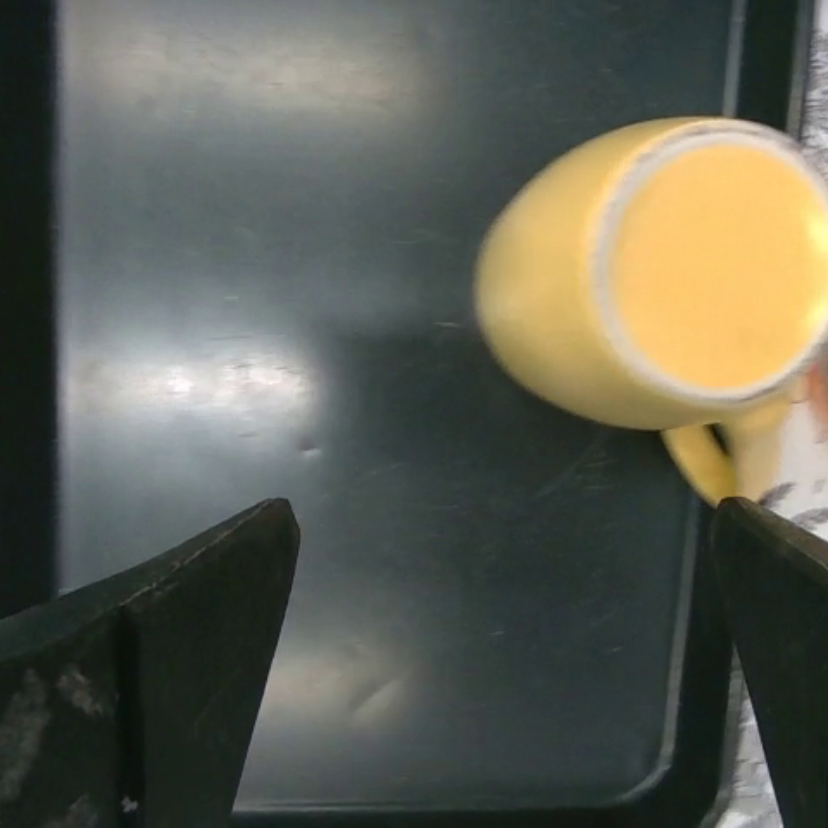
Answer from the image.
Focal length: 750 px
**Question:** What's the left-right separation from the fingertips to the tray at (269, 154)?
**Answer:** left: 7.3 centimetres

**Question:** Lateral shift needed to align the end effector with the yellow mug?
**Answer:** right: 3.1 centimetres

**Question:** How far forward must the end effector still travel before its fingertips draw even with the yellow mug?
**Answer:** approximately 3.6 centimetres

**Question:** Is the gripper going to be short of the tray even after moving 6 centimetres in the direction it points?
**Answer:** yes

